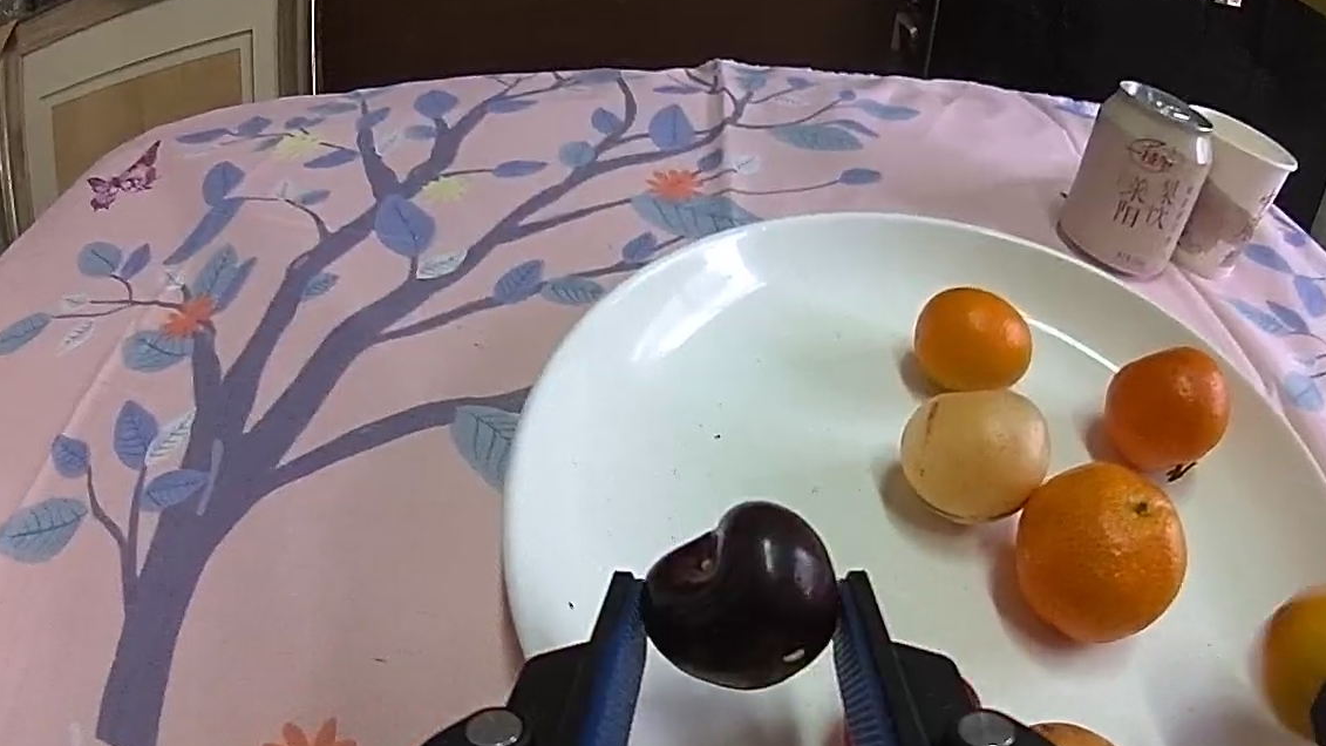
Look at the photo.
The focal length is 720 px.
the dark glossy plum real width - 1.2 inches
the dark glossy plum or the dimpled tangerines farther away - the dimpled tangerines
the white plate depth (from camera) - 9.0 inches
